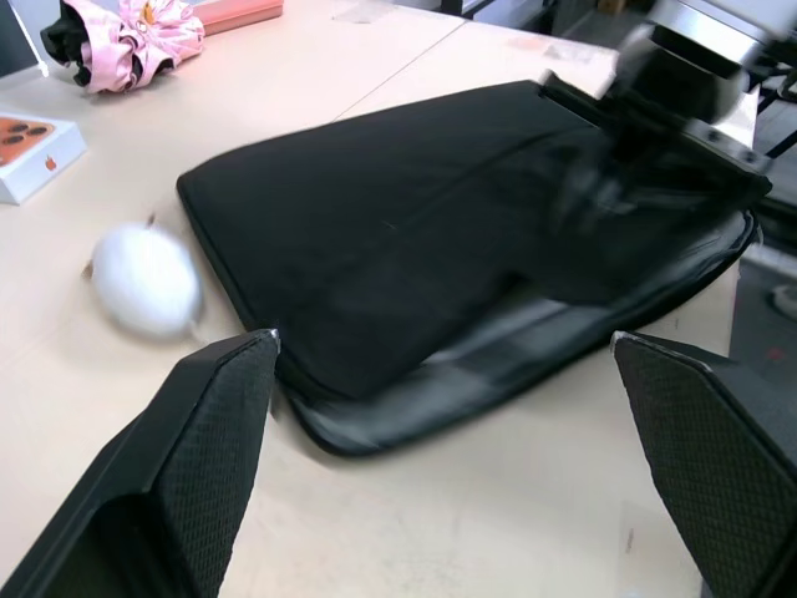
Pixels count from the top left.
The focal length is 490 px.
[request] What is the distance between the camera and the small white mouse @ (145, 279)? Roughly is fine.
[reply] 29 cm.
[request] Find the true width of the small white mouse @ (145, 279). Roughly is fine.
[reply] 6 cm.
